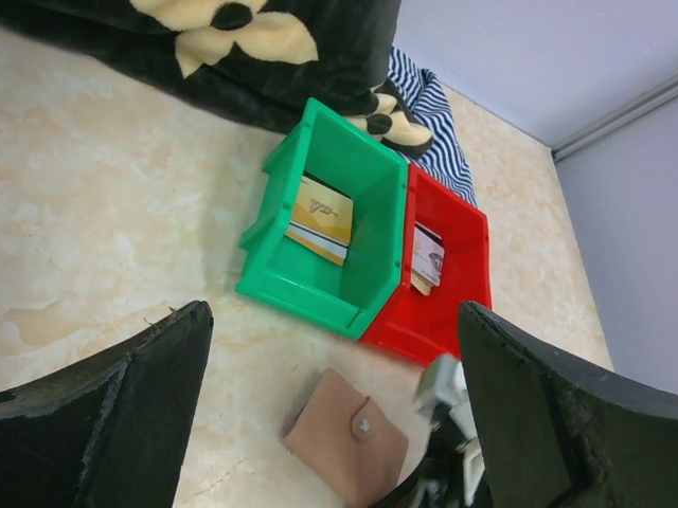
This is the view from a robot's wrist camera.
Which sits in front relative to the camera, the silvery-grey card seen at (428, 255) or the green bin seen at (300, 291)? The nearer one is the green bin.
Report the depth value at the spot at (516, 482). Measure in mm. The spot at (516, 482) sits about 102 mm away.
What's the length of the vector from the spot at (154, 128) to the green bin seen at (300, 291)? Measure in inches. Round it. It comes to 8 in.
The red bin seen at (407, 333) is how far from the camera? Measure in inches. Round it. Approximately 16 in.
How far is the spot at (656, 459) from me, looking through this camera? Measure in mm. Estimated at 59 mm.
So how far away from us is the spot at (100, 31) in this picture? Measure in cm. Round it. Somewhere near 36 cm.
